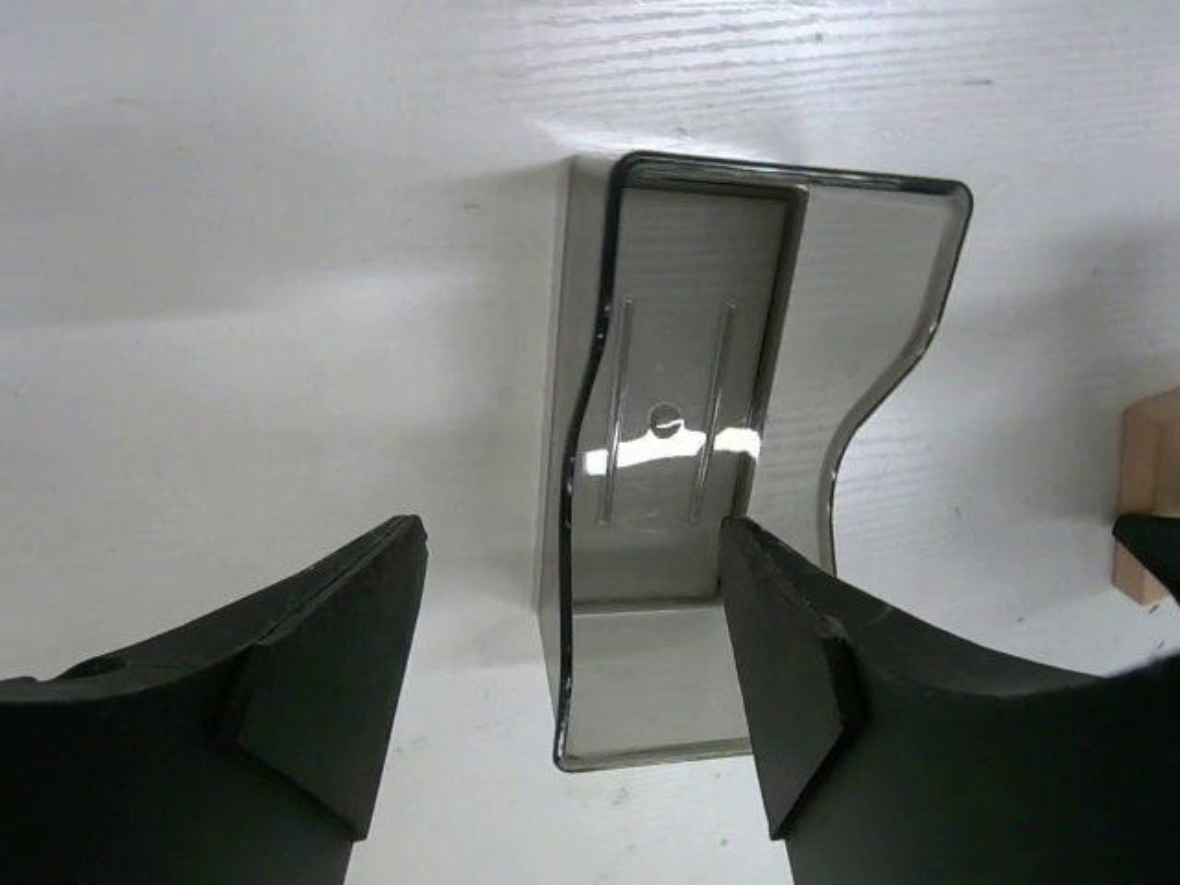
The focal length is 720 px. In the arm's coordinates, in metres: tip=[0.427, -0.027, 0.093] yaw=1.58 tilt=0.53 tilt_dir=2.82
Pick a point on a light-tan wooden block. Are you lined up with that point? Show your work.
Light-tan wooden block: at (1149, 483)
Where the gripper would land: (528, 412)
Gap right in the image ≈ 0.234 m
Gap up in the image ≈ -0.044 m
Image right, in the arm's axes = (cos(yaw), sin(yaw)) = (cos(1.58), sin(1.58)) = (-0.009, 1.000)
Image up, in the arm's axes = (-sin(yaw), cos(yaw)) = (-1.000, -0.009)
Move = gap right × image right + gap up × image up = 0.234 × (-0.009, 1.000) + (-0.044) × (-1.000, -0.009) = (0.042, 0.234) m
Goal = tip + move = (0.427, -0.027) + (0.042, 0.234) = (0.469, 0.207) m
Length of the move = √(0.042² + 0.234²) = 0.238 m
Lined up (within 0.02 m)? 0.238 ≥ 0.02, so no
